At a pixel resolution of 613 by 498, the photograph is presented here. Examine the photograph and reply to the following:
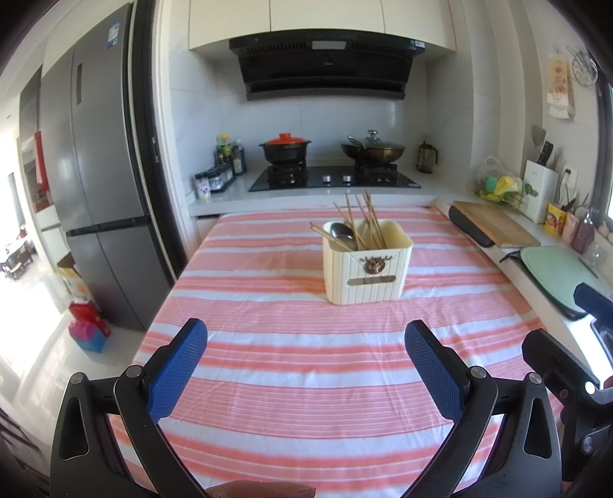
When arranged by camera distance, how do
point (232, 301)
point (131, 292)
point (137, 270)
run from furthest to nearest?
point (131, 292)
point (137, 270)
point (232, 301)

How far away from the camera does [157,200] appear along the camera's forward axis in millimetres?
793

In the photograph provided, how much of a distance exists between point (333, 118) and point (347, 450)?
1.438 metres

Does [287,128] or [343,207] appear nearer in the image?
[343,207]

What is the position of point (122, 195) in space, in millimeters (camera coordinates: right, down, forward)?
(-794, -252, 786)

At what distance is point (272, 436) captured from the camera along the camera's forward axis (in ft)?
0.805

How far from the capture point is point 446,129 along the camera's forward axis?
0.971m

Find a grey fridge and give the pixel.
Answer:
(95, 184)

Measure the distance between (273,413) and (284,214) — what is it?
682 millimetres

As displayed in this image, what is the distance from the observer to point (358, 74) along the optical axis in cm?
94.6

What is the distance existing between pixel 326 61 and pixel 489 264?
3.717 ft

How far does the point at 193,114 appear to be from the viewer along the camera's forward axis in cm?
86.0

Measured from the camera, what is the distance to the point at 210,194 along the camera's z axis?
946mm

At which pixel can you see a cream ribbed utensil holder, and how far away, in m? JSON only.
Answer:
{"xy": [366, 268], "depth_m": 0.412}

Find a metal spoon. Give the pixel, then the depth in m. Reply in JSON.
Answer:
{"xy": [341, 233], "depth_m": 0.495}

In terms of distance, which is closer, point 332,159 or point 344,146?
point 344,146

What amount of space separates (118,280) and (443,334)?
1.477 metres

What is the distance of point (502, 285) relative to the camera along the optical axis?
0.448 metres

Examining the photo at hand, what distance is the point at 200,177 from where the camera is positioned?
2.905ft

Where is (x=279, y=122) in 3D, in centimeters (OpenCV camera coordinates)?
(-14.9, -76.6, 122.2)
